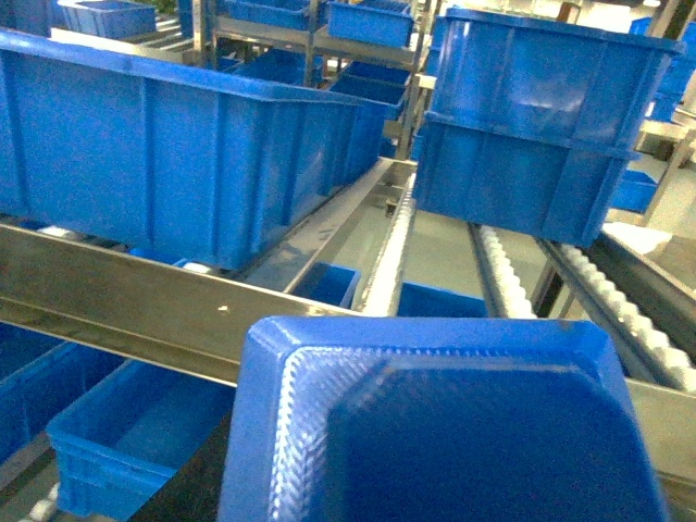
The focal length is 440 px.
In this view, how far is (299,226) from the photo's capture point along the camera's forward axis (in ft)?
1.708

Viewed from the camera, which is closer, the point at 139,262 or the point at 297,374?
the point at 297,374

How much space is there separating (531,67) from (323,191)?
0.379 meters

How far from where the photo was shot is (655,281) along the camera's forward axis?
60.6cm

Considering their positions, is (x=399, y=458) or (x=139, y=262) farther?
(x=139, y=262)

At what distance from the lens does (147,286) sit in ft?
1.175

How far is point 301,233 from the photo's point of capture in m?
0.485

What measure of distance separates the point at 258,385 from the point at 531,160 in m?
0.753

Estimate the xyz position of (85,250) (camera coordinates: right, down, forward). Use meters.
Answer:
(-0.222, -0.017, 0.357)

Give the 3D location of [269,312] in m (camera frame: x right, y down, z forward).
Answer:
(-0.070, 0.033, 0.346)

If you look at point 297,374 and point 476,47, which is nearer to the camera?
point 297,374

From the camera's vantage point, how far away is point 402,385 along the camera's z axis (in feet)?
0.197

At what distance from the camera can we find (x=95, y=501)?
678 mm

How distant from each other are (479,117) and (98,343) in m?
0.635

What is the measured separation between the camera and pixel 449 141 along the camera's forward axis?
0.746 m

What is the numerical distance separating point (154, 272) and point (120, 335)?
3.07 inches

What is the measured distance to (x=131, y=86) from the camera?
0.359 m

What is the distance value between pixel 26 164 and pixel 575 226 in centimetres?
76.6

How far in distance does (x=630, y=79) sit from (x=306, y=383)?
790 millimetres

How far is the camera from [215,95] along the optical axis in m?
0.348

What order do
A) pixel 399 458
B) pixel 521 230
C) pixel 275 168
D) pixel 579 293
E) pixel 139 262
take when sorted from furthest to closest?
pixel 521 230
pixel 579 293
pixel 275 168
pixel 139 262
pixel 399 458

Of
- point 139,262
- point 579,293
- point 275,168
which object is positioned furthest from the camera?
point 579,293

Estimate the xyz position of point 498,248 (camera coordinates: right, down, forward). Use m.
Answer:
(0.213, -0.034, 0.666)
